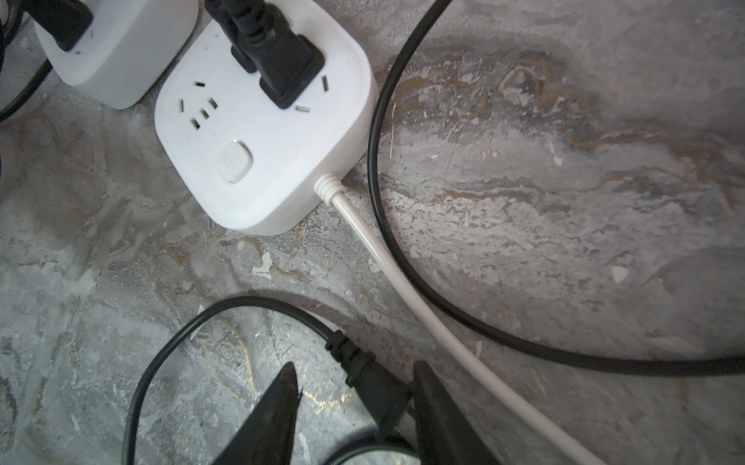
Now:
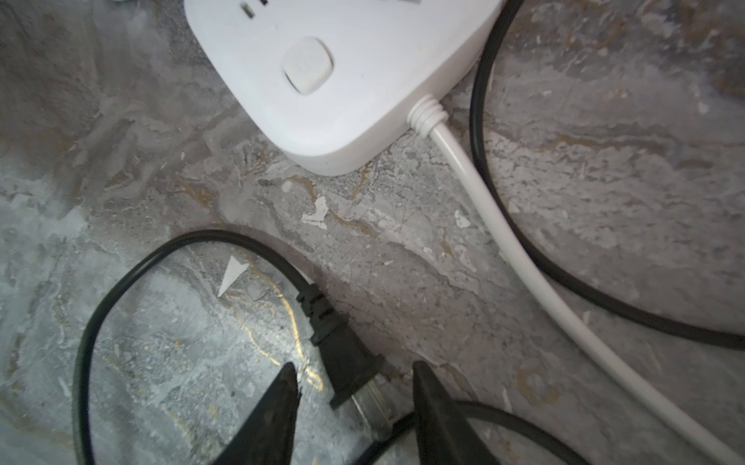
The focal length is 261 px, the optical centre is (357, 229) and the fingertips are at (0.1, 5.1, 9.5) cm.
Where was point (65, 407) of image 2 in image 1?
[75, 439]
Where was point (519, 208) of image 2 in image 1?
[418, 254]
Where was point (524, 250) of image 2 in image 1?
[422, 290]
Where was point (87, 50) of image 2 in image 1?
[99, 147]
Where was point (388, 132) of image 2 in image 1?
[302, 202]
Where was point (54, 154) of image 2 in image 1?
[74, 228]
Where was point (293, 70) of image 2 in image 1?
[223, 167]
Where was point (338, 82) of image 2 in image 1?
[256, 172]
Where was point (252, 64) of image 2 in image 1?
[197, 163]
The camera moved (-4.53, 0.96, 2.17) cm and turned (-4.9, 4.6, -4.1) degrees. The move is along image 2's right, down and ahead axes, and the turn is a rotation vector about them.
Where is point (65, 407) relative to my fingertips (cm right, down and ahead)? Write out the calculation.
Match in image 1: (75, 439)
Lens distortion: small
With the camera's turn undone = (75, 439) rotated by (4.9, -4.6, 4.1) degrees = (31, 401)
Disparity in x = 31 - 65 = -34 px
Pixels from centre = 31 - 357 = -326 px
Depth = (focal length * move right - pixels from centre * move ahead) / disparity = (261 * (-4.53) - (-326) * 2.17) / (-34) = (-1182.33 - (-707.42)) / (-34) = -474.91 / (-34) = 14.0 cm
Right of the camera ≈ -15.7 cm
Down from the camera ≈ 9.0 cm
Offset = (right, down, depth) - fingertips = (-15.7, 9.0, 14.0) - (0.1, 5.1, 9.5) = (-15.8, 3.9, 4.5) cm
Between the fingers? no
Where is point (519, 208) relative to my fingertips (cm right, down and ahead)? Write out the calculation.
Match in image 1: (418, 254)
Lens distortion: small
With the camera's turn undone = (418, 254) rotated by (4.9, -4.6, 4.1) degrees = (395, 235)
Disparity in x = 395 - 519 = -124 px
Pixels from centre = 395 - 357 = 38 px
Depth = (focal length * move right - pixels from centre * move ahead) / disparity = (261 * (-4.53) - 38 * 2.17) / (-124) = (-1182.33 - 82.46) / (-124) = -1264.79 / (-124) = 10.2 cm
Right of the camera = (x - centre x) * depth / focal length = (519 - 357) * 10.2 / 261 = 6.3 cm
Down from the camera = (y - centre y) * depth / focal length = (208 - 229) * 10.2 / 261 = -0.8 cm
Offset = (right, down, depth) - fingertips = (6.3, -0.8, 10.2) - (0.1, 5.1, 9.5) = (6.2, -5.9, 0.7) cm
Between the fingers? no
